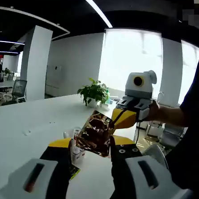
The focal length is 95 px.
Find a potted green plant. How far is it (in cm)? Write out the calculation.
Position in the image: (93, 93)
Opposite edges: (85, 85), (104, 103)
Apparent span = sqrt((104 - 85)^2 + (103 - 85)^2) = 26 px
Physical span ≈ 33.3 cm
Distance = focal length * physical span / apparent span = 95 * 33.3 / 26 = 121.7 cm
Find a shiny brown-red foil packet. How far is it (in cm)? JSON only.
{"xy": [95, 135], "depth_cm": 11.9}
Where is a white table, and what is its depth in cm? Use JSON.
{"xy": [9, 130], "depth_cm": 44.9}
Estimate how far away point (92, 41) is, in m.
2.692
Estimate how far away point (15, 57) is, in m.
4.521
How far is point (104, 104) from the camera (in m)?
1.226
